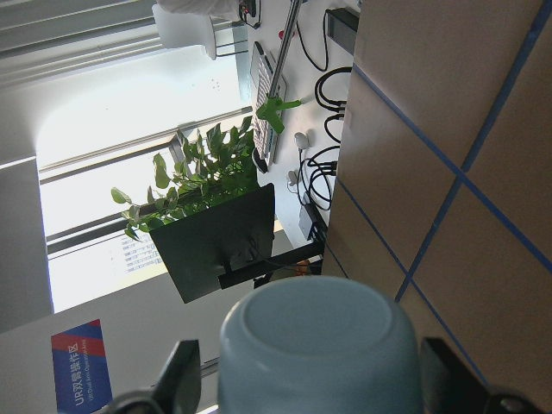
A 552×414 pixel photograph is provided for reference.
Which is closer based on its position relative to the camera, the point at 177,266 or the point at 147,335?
the point at 177,266

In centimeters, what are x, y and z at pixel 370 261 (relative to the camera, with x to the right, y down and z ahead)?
(17.6, 10.4, 76.3)

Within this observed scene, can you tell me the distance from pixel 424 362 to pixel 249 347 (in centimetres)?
6.2

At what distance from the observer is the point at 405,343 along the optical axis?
0.426 feet

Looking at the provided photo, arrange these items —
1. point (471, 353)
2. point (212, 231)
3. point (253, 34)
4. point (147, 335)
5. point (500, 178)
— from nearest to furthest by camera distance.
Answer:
point (500, 178), point (471, 353), point (212, 231), point (253, 34), point (147, 335)

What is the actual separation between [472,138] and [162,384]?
402mm

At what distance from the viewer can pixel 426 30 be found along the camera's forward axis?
426 mm

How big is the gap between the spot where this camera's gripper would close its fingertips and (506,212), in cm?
33.7

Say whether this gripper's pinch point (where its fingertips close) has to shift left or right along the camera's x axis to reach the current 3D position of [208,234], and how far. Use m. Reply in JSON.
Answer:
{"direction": "left", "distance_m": 0.188}

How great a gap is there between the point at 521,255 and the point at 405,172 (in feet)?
0.612

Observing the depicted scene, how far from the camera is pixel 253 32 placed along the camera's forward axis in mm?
1160

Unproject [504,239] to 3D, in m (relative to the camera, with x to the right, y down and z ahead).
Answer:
(0.240, 0.034, 0.425)

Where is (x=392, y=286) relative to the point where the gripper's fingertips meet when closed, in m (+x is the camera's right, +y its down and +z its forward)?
(0.191, 0.083, 0.548)

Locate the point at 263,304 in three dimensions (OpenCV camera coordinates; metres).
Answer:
(-0.005, 0.036, 0.149)

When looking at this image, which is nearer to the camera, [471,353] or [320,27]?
[471,353]

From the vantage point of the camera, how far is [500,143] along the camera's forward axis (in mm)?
386

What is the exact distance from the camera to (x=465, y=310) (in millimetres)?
533

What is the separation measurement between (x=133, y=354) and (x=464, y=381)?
2.545 meters

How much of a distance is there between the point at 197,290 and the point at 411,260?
2.587 feet

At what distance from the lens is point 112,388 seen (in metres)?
2.235

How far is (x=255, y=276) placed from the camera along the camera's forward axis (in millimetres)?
1152

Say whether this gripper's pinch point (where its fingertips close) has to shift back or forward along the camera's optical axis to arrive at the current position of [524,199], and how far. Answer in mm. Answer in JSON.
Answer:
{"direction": "forward", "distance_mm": 222}

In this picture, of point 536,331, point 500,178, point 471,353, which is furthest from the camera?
point 471,353

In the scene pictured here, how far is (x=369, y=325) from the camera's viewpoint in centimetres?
13.5

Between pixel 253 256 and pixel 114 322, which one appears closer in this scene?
pixel 253 256

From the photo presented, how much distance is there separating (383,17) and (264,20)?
2.109 feet

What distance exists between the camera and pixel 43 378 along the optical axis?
7.466 feet
